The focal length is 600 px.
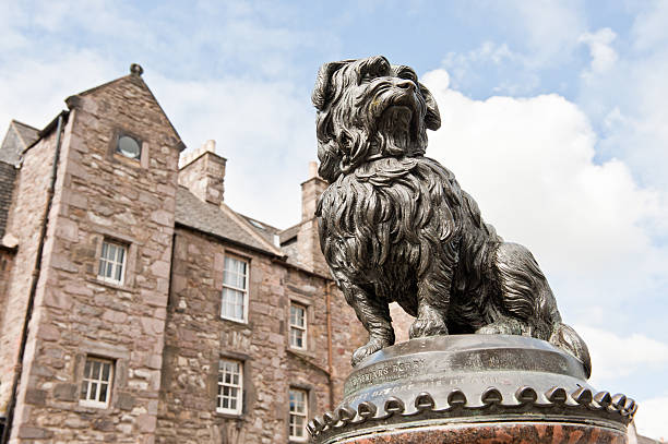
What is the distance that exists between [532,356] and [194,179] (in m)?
18.0

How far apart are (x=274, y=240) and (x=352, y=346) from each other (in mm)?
4298

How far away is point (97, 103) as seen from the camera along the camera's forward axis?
14.1 m

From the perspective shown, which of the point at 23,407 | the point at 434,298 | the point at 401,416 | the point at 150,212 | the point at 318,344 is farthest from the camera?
the point at 318,344

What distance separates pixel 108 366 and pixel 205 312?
3038 mm

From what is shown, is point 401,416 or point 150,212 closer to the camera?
point 401,416

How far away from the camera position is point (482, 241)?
3021 millimetres

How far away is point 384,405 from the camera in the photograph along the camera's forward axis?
229 cm

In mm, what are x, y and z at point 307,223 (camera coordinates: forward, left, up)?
(19578, 866, -35)

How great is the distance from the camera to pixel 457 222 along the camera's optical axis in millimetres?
2852

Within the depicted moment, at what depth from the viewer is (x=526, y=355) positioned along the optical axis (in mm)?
2424

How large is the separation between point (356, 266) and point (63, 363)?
10.4 meters

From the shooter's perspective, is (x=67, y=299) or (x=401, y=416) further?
(x=67, y=299)

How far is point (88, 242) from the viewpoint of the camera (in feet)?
41.7

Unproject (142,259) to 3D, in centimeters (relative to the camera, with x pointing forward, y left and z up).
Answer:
(1350, 428, -83)

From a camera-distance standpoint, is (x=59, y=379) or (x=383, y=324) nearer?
(x=383, y=324)

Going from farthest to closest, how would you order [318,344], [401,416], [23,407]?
[318,344] > [23,407] > [401,416]

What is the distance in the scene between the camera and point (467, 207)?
9.80 ft

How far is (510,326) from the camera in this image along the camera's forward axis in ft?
9.57

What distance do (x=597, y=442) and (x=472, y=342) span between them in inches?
22.7

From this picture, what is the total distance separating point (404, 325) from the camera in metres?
18.7

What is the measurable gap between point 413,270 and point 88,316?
10.8m

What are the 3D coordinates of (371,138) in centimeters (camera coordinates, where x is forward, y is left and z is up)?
(296, -18, 41)
